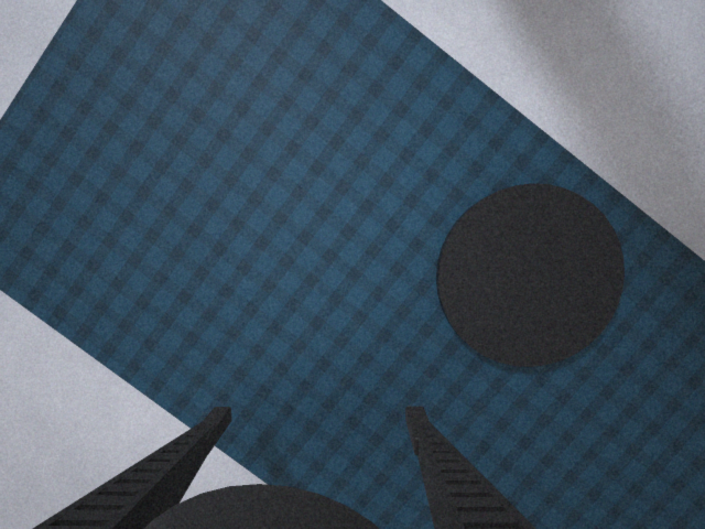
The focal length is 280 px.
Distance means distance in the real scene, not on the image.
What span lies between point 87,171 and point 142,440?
13.9cm

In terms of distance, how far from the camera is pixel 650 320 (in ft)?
0.446

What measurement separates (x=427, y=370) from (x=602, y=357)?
8.5 cm

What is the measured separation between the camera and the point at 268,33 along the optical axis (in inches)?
5.09

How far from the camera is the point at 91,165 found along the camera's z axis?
13.5 cm

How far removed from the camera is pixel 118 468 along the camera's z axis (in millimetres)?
148

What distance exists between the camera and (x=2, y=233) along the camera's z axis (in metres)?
0.138

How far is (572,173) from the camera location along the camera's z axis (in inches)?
5.19

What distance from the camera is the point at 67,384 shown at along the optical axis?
14.5cm

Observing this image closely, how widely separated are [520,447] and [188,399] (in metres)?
0.170

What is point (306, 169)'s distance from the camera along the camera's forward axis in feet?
0.438

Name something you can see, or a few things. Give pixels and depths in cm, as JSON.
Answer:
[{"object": "coaster", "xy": [530, 274], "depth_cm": 13.1}]

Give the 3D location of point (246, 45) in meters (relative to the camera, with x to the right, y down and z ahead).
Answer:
(-0.049, -0.101, 0.130)

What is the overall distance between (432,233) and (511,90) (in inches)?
3.00

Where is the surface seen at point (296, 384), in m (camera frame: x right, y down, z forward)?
(-0.028, 0.060, 0.141)
